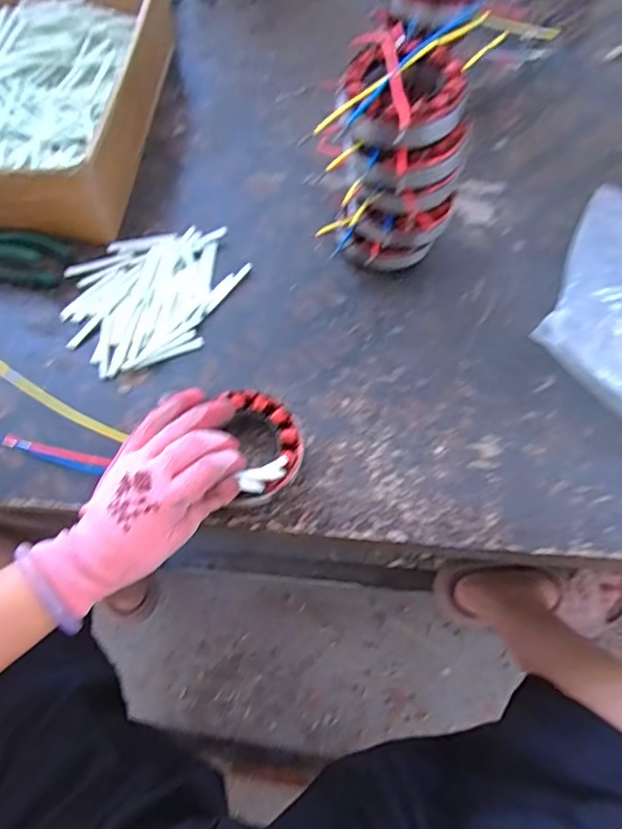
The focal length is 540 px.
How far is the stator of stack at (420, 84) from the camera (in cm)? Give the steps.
Endpoints: (336, 96), (466, 96)
Actual span ≈ 9.1 cm
Apparent span = 466 − 336 = 130 px
Depth = focal length × actual span ÷ apparent span = 540 × 9.1 ÷ 130 = 37.8 cm
